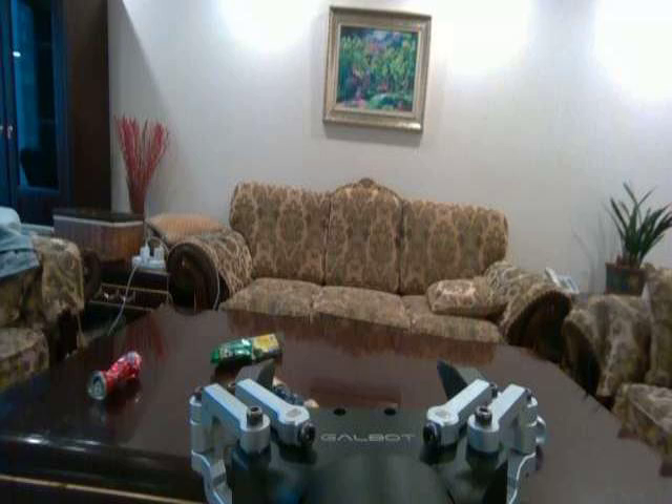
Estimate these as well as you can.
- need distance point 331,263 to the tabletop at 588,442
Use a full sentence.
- Measured point to point, point 331,263 and the tabletop at 588,442 are 6 ft apart.
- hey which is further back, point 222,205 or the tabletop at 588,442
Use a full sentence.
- Looking at point 222,205 and the tabletop at 588,442, the one further back is point 222,205.
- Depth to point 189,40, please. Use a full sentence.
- Point 189,40 sits 9 ft from the camera.
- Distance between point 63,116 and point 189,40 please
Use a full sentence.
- The actual distance between point 63,116 and point 189,40 is close to 3 ft.
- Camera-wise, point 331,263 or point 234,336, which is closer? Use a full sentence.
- Between point 331,263 and point 234,336, the one closer to the camera is point 234,336.
